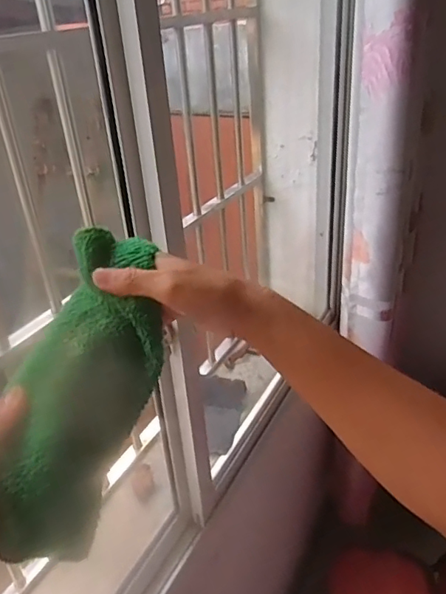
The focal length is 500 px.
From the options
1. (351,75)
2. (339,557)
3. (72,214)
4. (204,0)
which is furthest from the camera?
(339,557)

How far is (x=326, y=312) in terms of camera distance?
1659mm

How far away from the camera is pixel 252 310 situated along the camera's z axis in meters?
0.366

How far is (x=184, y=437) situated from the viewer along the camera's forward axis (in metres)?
0.933

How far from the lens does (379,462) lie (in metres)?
0.362

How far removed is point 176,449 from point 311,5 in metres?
1.065

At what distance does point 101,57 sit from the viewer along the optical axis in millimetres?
566

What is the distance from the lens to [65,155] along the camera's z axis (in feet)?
2.778

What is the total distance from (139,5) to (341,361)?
451 mm

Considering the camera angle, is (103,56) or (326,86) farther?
(326,86)

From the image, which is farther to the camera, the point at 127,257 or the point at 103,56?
the point at 103,56

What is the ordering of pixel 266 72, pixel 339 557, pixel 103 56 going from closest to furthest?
pixel 103 56, pixel 266 72, pixel 339 557

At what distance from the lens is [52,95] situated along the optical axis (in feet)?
2.595

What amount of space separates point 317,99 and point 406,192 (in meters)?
0.342

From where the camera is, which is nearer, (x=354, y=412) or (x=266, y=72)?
(x=354, y=412)

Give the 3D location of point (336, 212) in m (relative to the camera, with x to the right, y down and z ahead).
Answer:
(0.333, -0.251, 1.468)

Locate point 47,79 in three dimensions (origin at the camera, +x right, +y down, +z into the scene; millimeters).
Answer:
(-286, -355, 775)

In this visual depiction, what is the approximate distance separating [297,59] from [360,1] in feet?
0.660

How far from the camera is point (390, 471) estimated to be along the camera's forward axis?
358mm

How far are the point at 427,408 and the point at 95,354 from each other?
232mm

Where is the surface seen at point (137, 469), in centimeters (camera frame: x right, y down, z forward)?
(-20.5, 40.9, 120.1)

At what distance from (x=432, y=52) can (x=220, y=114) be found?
2.094ft

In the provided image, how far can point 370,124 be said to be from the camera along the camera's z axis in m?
1.182
